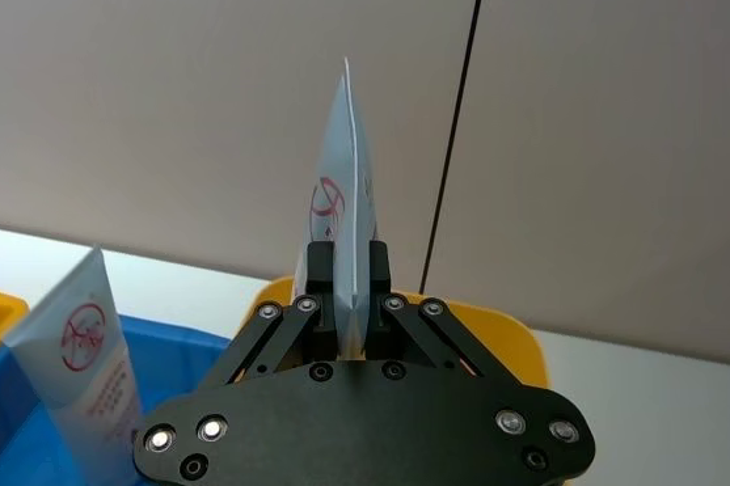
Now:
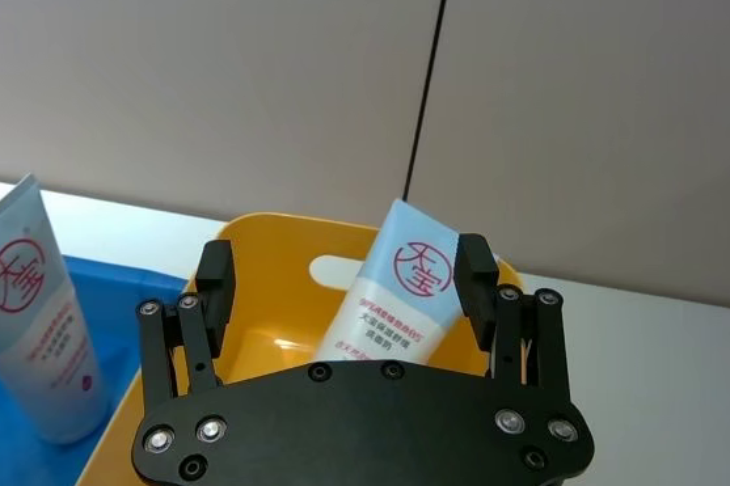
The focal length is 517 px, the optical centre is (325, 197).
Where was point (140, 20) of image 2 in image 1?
[187, 96]
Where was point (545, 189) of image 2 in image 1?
[565, 250]
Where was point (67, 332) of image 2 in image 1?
[120, 388]
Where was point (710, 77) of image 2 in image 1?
[718, 148]
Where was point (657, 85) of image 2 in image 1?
[667, 155]
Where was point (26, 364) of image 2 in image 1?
[85, 418]
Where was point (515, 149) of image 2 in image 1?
[535, 213]
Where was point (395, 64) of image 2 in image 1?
[419, 136]
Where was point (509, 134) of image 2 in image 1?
[528, 199]
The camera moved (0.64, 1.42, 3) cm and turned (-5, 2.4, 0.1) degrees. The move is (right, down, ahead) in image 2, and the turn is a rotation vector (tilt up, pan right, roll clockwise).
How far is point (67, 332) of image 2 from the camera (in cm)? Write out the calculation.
In image 1: (120, 388)
Lens distortion: small
With the camera's turn undone = (120, 388) rotated by (5, -2.4, -0.1) degrees = (101, 341)
Parallax in x = 101 − 67 = 34 px
Pixels from centre = 101 − 325 = -224 px
Depth = (focal length × move right − pixels from centre × move ahead) ÷ parallax = (517 × 0.64 − (-224) × 3) ÷ 34 = (330.88 − (-672)) ÷ 34 = 1002.88 ÷ 34 = 29.5 cm
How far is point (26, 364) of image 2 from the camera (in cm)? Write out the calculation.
In image 1: (85, 418)
Lens distortion: small
With the camera's turn undone = (85, 418) rotated by (5, -2.4, -0.1) degrees = (67, 371)
Parallax in x = 67 − 26 = 41 px
Pixels from centre = 67 − 325 = -258 px
Depth = (focal length × move right − pixels from centre × move ahead) ÷ parallax = (517 × 0.64 − (-258) × 3) ÷ 41 = (330.88 − (-774)) ÷ 41 = 1104.88 ÷ 41 = 26.9 cm
